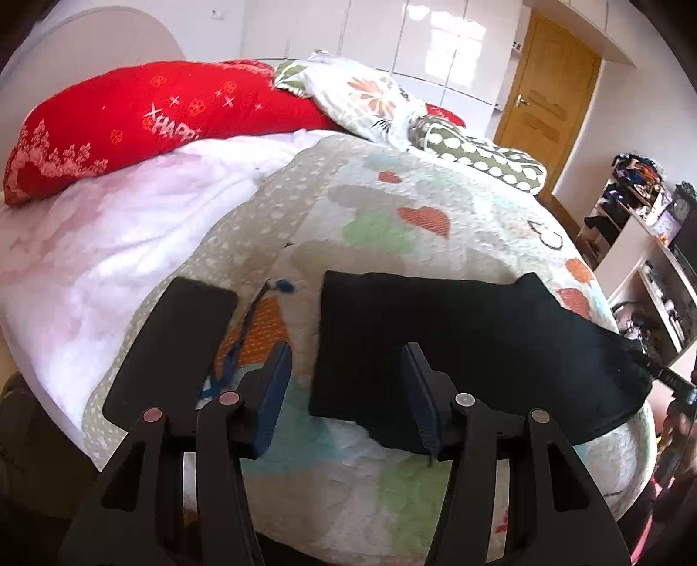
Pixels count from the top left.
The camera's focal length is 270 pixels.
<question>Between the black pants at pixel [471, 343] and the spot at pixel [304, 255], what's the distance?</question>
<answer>198 mm</answer>
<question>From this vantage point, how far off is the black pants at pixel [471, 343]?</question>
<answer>218 mm</answer>
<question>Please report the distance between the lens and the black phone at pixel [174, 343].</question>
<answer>187 mm</answer>
